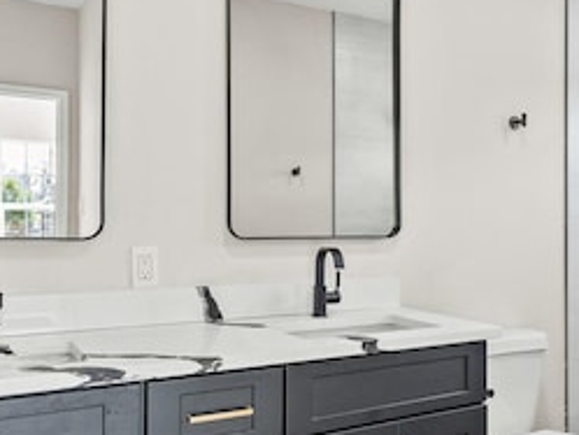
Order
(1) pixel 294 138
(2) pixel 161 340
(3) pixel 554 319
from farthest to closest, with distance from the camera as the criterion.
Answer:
(3) pixel 554 319 > (1) pixel 294 138 > (2) pixel 161 340

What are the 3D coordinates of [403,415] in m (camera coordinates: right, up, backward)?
(0.30, -0.51, -1.79)

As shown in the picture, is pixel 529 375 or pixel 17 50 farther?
pixel 529 375

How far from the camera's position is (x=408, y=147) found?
98.3 inches

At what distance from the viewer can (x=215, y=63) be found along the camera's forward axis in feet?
7.32

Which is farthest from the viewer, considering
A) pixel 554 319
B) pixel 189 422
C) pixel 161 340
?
pixel 554 319

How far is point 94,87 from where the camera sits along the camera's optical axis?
2.08m

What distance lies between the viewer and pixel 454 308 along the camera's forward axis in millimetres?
2559

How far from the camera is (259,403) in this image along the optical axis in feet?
5.30

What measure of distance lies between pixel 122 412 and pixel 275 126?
109 cm

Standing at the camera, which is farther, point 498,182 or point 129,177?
point 498,182

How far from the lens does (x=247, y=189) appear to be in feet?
7.38

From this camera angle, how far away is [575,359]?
277cm

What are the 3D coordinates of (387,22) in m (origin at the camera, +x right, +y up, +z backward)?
(0.35, 0.68, -2.47)

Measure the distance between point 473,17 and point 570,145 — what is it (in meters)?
0.67

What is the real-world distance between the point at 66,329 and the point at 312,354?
711 millimetres

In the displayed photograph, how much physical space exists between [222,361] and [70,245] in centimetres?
68

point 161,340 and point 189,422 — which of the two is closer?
point 189,422

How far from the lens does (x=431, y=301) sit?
252 cm

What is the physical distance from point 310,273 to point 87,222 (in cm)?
69

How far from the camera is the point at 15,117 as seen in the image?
202cm

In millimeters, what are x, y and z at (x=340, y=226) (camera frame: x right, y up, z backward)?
(182, -32, -2377)

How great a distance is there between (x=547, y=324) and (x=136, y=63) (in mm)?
1801
